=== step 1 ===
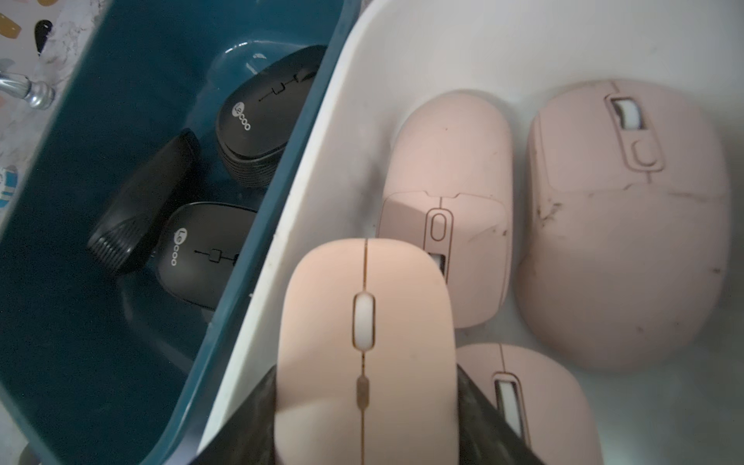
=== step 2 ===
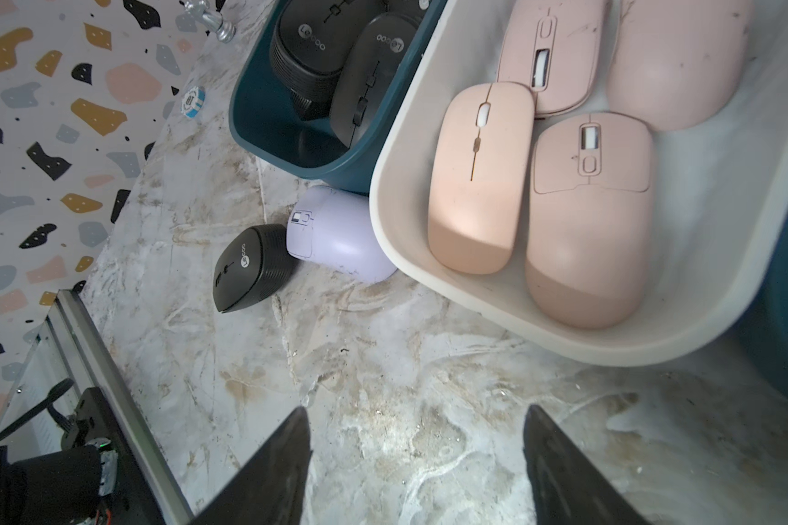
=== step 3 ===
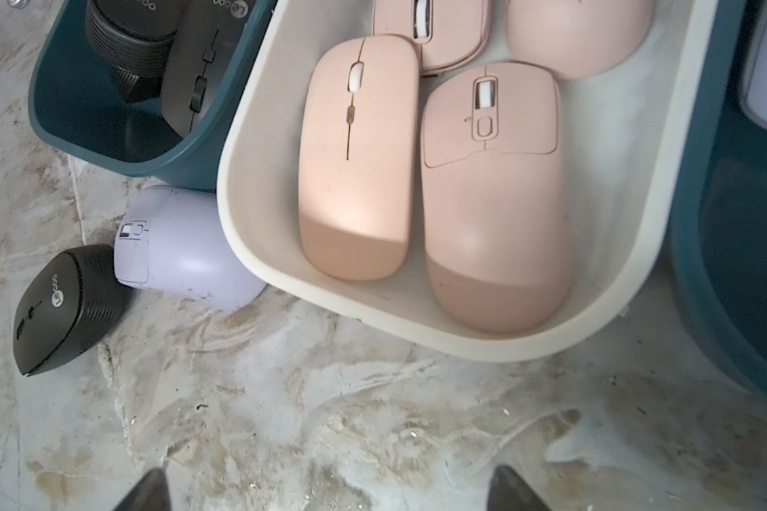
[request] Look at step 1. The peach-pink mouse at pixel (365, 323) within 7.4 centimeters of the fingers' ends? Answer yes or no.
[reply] yes
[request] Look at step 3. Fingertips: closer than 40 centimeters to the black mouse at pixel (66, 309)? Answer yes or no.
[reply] yes
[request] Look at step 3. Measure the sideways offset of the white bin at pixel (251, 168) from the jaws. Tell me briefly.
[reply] Just about 3.7 centimeters left.
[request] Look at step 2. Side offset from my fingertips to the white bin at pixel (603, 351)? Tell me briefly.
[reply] 6.5 centimeters right, more or less.
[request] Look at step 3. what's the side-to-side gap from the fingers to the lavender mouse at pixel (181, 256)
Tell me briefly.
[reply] Best guess: 7.9 centimeters left.
